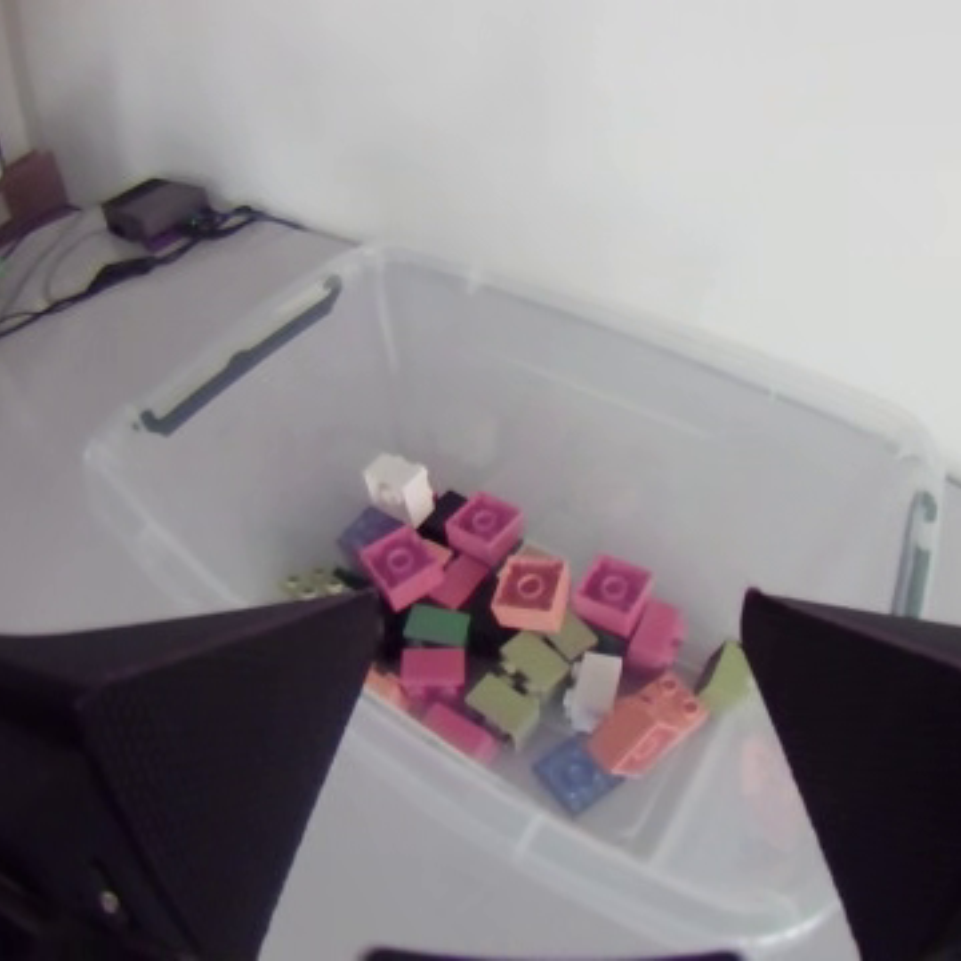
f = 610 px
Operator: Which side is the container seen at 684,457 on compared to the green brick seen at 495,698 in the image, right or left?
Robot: right
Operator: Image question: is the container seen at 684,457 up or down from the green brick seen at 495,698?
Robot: up
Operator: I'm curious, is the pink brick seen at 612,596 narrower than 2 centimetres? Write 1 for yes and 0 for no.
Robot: 0
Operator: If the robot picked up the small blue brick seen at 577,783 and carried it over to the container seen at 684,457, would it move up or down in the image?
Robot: up
